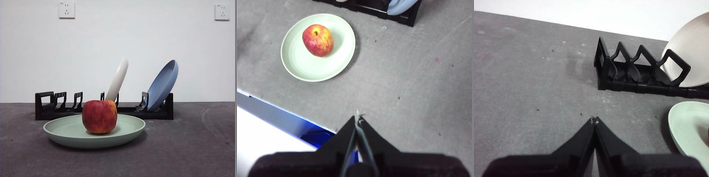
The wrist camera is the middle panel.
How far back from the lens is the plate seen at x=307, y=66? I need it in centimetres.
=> 43.8
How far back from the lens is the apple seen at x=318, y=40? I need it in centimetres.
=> 38.3
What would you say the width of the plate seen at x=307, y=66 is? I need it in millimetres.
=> 197
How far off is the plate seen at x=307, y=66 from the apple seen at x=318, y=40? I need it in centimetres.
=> 8.8
